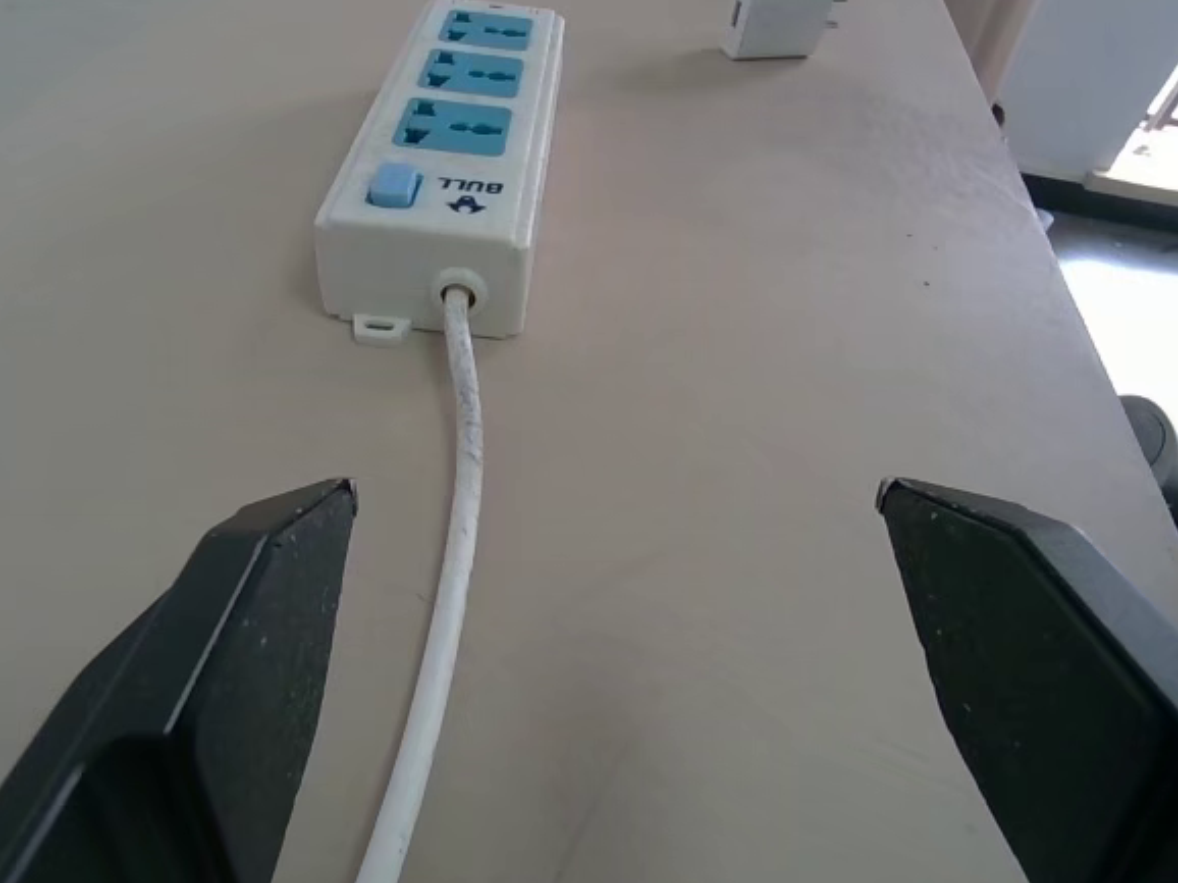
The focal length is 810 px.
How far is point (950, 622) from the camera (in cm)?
8.7
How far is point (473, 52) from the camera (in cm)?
26.8
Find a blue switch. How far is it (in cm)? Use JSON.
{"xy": [396, 182], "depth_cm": 20.4}
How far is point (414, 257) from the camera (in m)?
0.20
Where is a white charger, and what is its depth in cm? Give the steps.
Pixel: (779, 7)
Endpoints: (730, 12), (830, 12)
Span in pixels = 830 - 730 = 100 px
Physical span ~ 4.7 cm
Distance from the camera = focal length * physical span / span in pixels = 810 * 4.7 / 100 = 38.1 cm
